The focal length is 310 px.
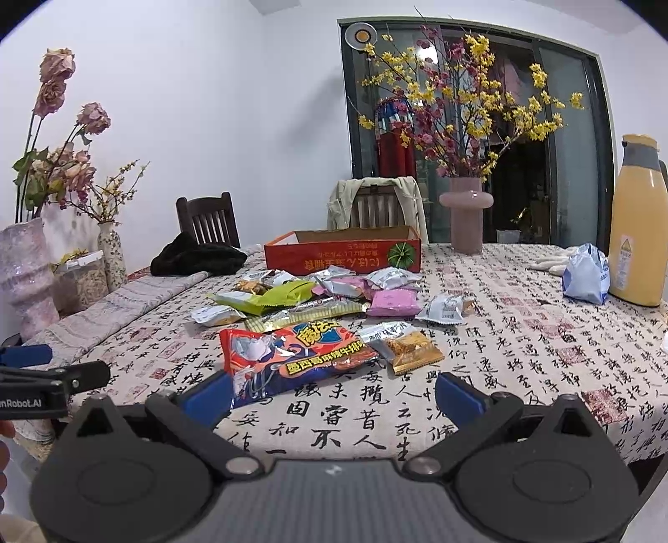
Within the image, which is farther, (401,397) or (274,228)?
(274,228)

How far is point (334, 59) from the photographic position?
5.887 feet

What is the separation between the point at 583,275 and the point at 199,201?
1.349 metres

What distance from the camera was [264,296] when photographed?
0.417m

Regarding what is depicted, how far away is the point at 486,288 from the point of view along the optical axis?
0.495m

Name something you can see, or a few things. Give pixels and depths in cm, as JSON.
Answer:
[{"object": "red cardboard box", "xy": [342, 255], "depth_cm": 62.1}, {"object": "large red-and-blue snack bag", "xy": [287, 354], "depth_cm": 29.2}, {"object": "small gold-cornered packet", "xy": [406, 345], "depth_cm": 30.4}]

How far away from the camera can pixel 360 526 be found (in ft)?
0.132

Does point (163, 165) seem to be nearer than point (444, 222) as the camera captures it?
Yes

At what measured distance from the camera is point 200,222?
3.981ft

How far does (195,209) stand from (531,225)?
3869 mm

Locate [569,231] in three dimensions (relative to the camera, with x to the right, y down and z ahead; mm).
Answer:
(1992, -598, 2048)

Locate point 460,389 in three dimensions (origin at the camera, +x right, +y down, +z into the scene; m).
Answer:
(0.046, 0.033, 0.106)

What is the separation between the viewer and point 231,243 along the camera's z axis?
148.0cm

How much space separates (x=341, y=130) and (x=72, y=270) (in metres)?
1.984

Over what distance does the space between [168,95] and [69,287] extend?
89.9 centimetres

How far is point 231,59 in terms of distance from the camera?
1.335m

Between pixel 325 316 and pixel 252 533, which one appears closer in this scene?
pixel 252 533

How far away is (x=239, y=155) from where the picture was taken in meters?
1.580
